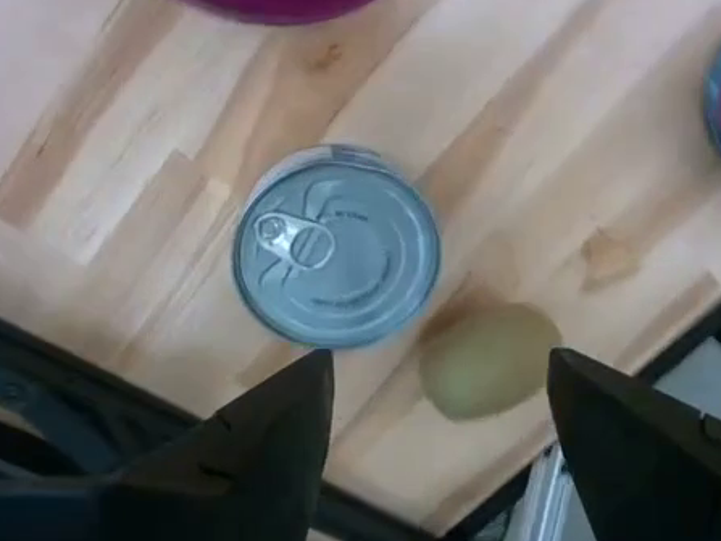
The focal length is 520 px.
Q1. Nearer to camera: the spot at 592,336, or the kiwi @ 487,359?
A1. the kiwi @ 487,359

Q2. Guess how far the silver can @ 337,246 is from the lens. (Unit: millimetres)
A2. approximately 214 mm

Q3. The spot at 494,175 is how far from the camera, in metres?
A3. approximately 0.239 m

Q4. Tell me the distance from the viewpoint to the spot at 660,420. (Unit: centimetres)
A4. approximately 7.0 cm

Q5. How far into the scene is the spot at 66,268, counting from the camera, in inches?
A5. approximately 9.4 in

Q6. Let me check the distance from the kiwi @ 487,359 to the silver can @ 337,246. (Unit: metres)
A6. approximately 0.090 m

